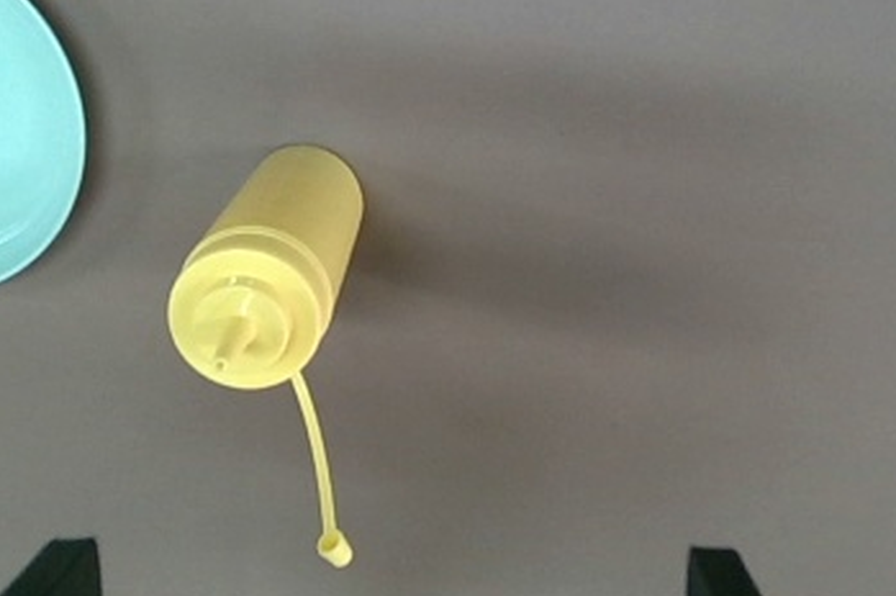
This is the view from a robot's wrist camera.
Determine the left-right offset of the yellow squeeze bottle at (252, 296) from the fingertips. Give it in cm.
Left 7.0 cm
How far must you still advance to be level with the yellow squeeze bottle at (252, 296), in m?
0.221 m
